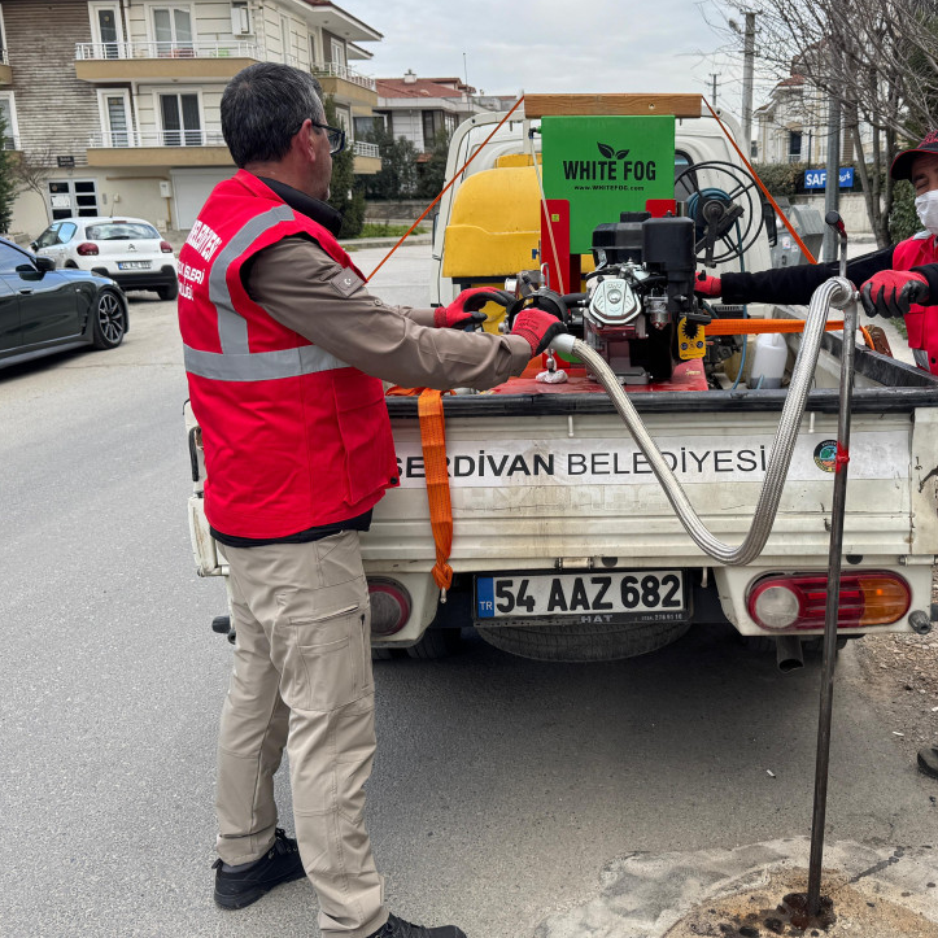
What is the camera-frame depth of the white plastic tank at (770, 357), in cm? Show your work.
Opposite edges: (774, 332), (764, 389)
Actual size across the view ≈ 24.6 cm
Apparent size = √((774 − 764)² + (389 − 332)²) = 58 px
Focal length ≈ 1160 px
Depth = focal length × actual size ÷ apparent size = 1160 × 24.6 ÷ 58 = 492.0 cm
